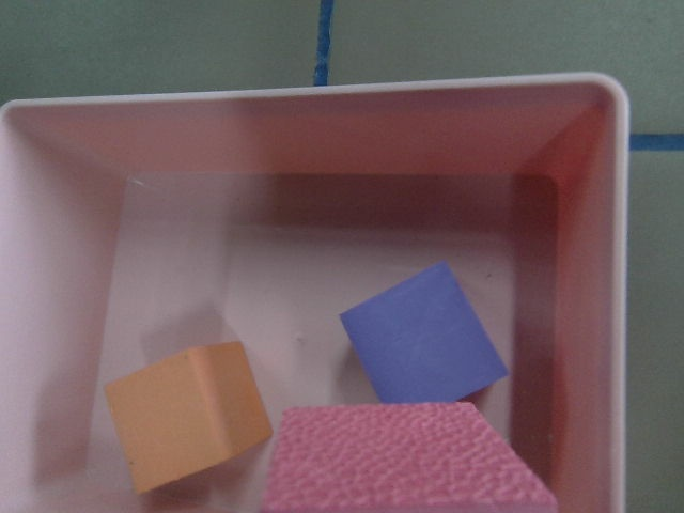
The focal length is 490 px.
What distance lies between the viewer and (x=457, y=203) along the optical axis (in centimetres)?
29.6

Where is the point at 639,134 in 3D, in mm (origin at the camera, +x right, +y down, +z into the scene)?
(168, -68, 279)

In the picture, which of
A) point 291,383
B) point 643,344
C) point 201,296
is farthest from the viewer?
point 201,296

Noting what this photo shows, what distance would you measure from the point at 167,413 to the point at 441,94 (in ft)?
0.686

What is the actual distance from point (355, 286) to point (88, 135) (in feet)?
0.616

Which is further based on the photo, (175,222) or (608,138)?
(175,222)

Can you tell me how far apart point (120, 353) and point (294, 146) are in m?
0.188

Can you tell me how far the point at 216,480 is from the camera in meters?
0.309

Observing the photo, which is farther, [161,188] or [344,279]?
[161,188]

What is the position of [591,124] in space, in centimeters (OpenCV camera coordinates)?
(11.1, -5.8, 22.1)

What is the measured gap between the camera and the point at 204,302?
0.330 meters

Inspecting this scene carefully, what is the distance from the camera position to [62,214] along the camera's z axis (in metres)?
0.315

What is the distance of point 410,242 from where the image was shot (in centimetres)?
30.0

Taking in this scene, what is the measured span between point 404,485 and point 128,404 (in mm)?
229

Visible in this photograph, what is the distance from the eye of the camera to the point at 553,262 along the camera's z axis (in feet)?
0.910

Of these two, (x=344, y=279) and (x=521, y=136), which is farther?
(x=344, y=279)

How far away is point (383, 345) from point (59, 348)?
0.217m

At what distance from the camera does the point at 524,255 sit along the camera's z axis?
0.924 ft

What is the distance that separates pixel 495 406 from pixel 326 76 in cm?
23.5

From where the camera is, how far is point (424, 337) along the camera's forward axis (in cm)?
22.9

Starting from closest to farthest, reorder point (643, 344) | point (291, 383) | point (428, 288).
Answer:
point (428, 288) < point (643, 344) < point (291, 383)

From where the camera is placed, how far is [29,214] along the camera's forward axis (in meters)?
0.294

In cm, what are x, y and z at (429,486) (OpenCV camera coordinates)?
(1.4, 3.7, 7.9)
